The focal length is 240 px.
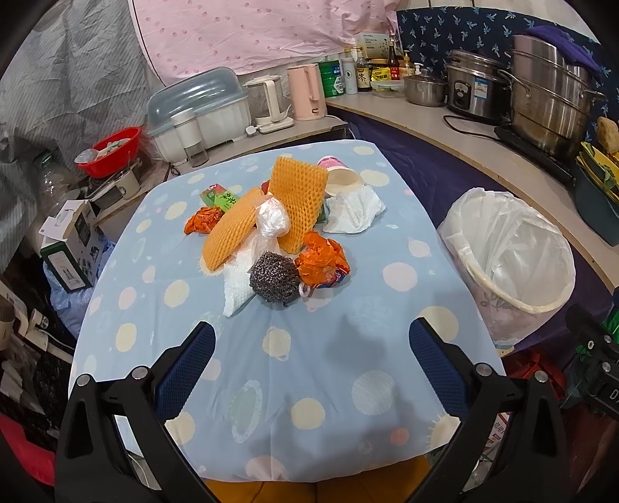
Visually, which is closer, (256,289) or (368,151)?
(256,289)

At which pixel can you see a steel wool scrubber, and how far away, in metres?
(273, 277), 0.262 metres

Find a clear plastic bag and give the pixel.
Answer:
(271, 223)

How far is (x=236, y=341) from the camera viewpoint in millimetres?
260

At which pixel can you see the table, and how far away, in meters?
(348, 387), 0.211 meters

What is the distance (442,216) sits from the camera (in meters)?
0.689

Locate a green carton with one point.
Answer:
[219, 197]

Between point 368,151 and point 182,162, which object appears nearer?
point 368,151

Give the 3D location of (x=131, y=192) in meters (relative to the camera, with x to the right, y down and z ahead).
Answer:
(-0.655, -0.213, 0.672)

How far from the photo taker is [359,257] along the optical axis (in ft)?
1.065

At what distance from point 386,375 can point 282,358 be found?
0.368ft

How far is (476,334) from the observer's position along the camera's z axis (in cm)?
22.4

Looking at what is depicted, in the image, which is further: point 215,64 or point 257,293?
point 215,64

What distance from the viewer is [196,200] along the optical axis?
0.496 m

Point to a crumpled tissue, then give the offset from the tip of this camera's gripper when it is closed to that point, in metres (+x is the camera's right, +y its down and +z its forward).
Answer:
(354, 211), offset (0.069, -0.096, 0.232)

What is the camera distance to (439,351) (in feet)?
0.251

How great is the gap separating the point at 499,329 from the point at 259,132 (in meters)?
0.951

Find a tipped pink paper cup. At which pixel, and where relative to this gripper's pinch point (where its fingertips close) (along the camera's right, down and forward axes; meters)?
(341, 176), offset (0.052, -0.161, 0.258)

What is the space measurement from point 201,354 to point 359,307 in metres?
0.214

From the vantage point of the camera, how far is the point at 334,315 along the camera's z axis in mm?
271

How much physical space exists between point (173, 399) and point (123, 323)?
0.351 meters

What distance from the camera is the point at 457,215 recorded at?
0.977 ft

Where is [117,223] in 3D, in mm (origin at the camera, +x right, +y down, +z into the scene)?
(-743, -105, 690)
